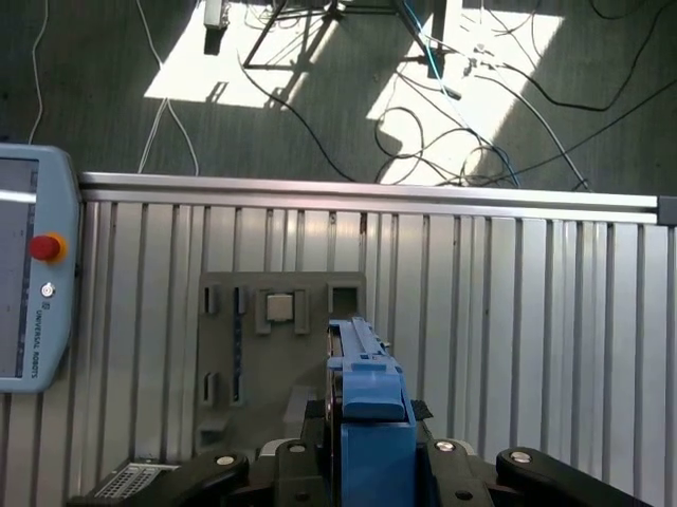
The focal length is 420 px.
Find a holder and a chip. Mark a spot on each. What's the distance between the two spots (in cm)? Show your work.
Holder: pixel (263, 370), depth ≈ 51.6 cm
Chip: pixel (278, 306), depth ≈ 51.1 cm
Offset across the image ≈ 8.1 cm
Depth offset = 51.6 − 51.1 = 0.5 cm
Straight-line distance = √(offset across the image² + depth offset²) = √(8.1² + 0.5²) = 8.1 cm
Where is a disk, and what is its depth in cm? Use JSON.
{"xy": [366, 385], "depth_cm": 12.7}
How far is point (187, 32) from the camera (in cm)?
138.7
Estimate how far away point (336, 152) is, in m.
1.387
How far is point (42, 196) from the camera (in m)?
0.497
